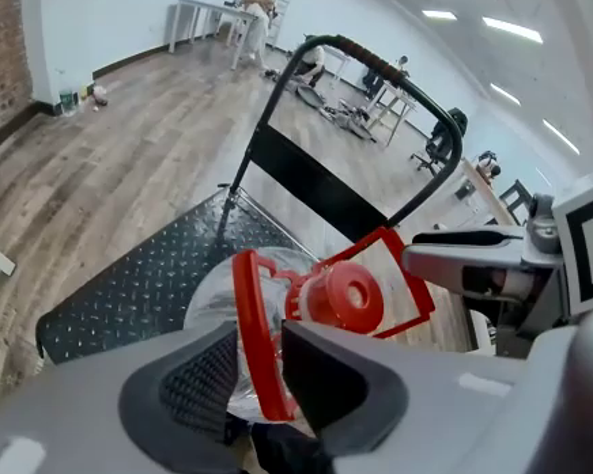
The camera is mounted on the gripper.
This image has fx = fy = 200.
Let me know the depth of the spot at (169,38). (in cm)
roughly 159.0 cm
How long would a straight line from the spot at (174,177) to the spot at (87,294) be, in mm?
roughly 708 mm
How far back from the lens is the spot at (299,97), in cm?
roughly 241.2 cm
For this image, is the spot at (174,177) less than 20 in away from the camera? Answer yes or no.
no
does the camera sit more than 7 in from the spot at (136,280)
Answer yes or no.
yes
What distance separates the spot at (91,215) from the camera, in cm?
roughly 57.8 cm
